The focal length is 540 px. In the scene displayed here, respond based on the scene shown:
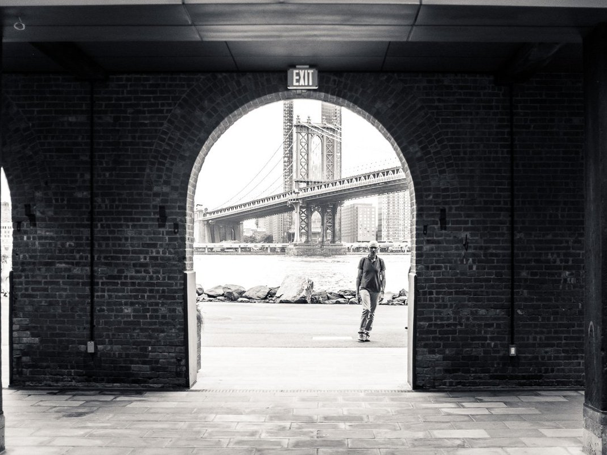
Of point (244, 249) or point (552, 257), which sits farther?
point (244, 249)

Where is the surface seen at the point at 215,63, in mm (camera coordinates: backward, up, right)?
(-5603, 1709, -921)

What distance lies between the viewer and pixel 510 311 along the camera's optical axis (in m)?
5.75

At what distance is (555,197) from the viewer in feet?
19.1

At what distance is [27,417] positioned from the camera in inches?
186

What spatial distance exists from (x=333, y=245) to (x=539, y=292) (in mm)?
38118

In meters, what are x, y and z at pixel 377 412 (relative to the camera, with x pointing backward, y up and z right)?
(-4.90, -1.69, 0.67)

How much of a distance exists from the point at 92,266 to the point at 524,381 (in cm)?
480

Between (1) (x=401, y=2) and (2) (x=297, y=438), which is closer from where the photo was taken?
(1) (x=401, y=2)

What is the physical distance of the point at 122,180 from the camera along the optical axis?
5.85 meters

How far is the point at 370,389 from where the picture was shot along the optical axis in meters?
5.69

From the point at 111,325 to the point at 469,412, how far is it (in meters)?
3.74

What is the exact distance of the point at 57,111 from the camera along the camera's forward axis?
5.86 metres

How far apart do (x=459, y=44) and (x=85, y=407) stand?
4.88 m

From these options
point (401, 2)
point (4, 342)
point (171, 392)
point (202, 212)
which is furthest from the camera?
point (202, 212)

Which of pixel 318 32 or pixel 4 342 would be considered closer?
pixel 318 32

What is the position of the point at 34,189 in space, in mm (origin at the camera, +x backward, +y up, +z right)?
(-5843, 420, -2938)

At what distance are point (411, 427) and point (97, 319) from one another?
11.3 ft

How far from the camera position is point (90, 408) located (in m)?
5.03

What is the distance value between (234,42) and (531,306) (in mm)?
4082

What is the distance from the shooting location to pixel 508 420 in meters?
4.68

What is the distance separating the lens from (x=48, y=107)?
5856mm

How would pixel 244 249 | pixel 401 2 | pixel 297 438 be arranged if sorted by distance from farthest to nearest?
1. pixel 244 249
2. pixel 297 438
3. pixel 401 2
